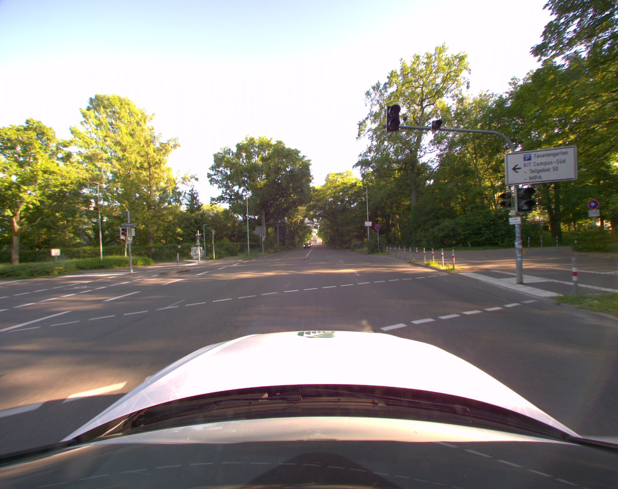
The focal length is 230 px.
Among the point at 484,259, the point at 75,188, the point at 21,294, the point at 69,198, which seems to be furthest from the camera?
the point at 69,198

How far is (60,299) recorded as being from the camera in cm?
874

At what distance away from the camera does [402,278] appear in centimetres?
947

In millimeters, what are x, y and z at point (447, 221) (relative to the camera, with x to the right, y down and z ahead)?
(14525, -2319, 25074)

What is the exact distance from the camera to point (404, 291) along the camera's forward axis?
7.07 meters

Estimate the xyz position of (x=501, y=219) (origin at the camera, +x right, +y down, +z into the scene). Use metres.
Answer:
(18.44, -2.32, 22.70)

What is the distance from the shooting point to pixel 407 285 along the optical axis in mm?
7951

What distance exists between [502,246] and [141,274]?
30229 millimetres

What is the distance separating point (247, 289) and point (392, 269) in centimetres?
791

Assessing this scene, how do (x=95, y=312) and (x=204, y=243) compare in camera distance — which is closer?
(x=95, y=312)

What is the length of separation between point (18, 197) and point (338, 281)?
3052 cm

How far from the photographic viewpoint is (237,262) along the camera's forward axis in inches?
970

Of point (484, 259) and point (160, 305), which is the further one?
point (484, 259)

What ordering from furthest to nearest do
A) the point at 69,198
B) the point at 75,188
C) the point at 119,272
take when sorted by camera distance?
the point at 69,198, the point at 75,188, the point at 119,272

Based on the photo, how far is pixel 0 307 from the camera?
804 centimetres

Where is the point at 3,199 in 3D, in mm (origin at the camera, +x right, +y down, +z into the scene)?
(-33351, -4571, 24865)

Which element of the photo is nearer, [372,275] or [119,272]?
[372,275]

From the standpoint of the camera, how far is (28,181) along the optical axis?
795 inches

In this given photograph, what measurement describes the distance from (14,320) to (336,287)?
29.7ft

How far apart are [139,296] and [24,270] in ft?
46.7

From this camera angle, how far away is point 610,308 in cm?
467

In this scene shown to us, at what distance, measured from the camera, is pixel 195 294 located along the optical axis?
8.08 meters

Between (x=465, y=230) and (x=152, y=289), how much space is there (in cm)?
2730
